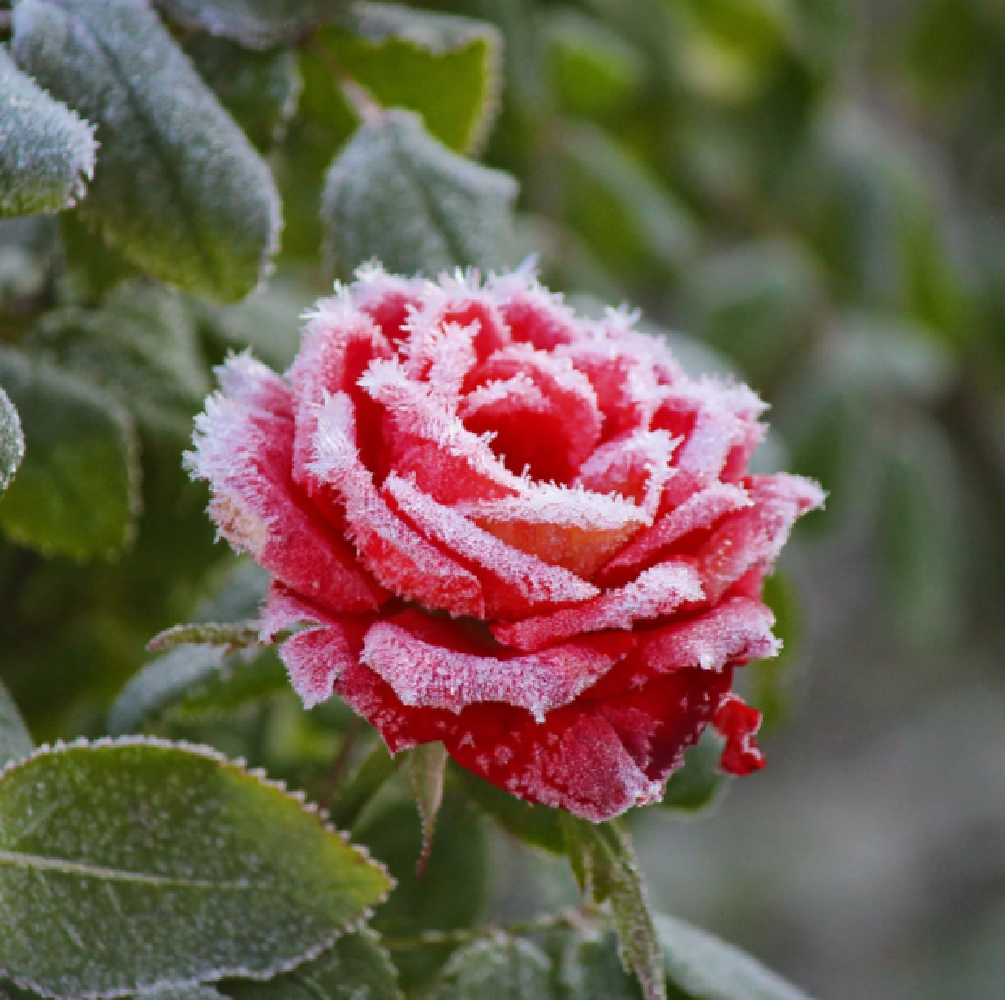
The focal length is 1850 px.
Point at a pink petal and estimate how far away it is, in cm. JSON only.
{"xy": [483, 674], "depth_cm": 20.8}
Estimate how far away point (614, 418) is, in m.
0.236
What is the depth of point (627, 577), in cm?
21.9
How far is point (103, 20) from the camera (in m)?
0.261
